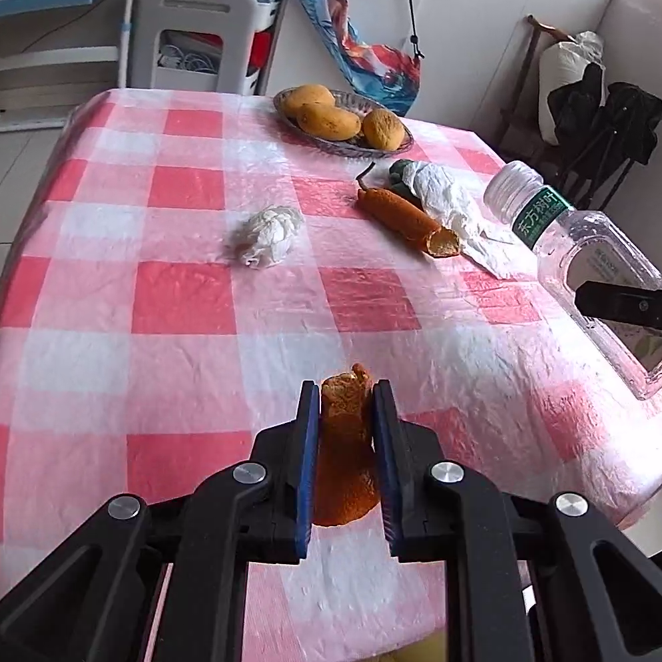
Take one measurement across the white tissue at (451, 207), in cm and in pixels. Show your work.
Physical size ~ 13.4 cm
Edge pixels: (406, 164), (521, 274)
Size in pixels = sqrt((521 - 406)**2 + (274 - 164)**2) = 159 px
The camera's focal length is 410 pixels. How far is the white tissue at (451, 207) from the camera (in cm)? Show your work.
Distance = focal length * physical size / size in pixels = 410 * 13.4 / 159 = 34.6 cm
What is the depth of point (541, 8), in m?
1.07
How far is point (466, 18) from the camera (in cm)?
107.8
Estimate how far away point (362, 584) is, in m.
0.13
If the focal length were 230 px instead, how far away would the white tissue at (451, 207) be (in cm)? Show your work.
Distance = focal length * physical size / size in pixels = 230 * 13.4 / 159 = 19.4 cm
